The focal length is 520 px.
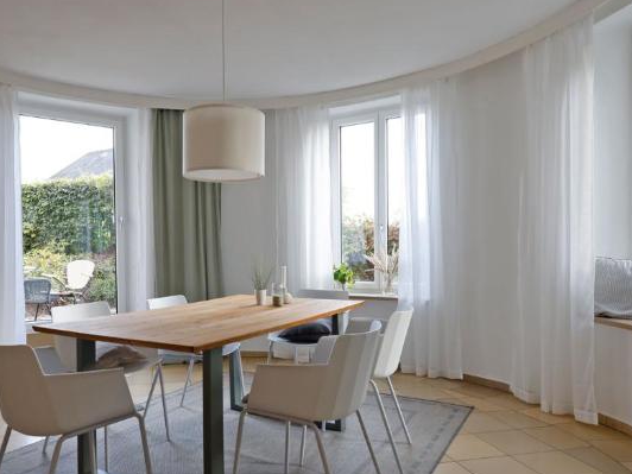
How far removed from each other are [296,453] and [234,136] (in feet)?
5.74

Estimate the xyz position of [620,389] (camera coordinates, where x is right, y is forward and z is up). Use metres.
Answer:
(1.79, 3.32, -0.92)

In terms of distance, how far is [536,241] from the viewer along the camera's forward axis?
12.4ft

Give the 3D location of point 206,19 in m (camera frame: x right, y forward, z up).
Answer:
(-0.71, 3.31, 1.37)

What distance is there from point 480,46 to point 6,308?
419 cm

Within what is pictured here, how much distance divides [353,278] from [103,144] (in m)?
2.95

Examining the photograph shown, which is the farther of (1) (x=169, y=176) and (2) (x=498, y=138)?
(1) (x=169, y=176)

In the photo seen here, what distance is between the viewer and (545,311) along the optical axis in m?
3.66

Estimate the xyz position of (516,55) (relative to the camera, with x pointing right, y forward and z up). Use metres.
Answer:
(1.43, 4.09, 1.32)

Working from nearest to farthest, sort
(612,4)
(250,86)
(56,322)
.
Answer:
(56,322)
(612,4)
(250,86)

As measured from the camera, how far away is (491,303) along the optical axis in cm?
433

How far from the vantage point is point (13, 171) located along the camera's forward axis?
4114 millimetres

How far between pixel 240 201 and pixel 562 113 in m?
3.03

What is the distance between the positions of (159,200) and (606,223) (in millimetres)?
3777

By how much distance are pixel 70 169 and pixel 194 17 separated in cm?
234

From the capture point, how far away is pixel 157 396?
388cm

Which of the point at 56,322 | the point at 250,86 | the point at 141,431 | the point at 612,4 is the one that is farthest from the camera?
the point at 250,86

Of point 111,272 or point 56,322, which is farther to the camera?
point 111,272

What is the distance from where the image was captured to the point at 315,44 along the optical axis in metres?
3.86

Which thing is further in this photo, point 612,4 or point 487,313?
point 487,313

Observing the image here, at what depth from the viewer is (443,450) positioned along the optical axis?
294cm

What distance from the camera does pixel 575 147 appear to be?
350 centimetres

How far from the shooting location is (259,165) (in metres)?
2.89
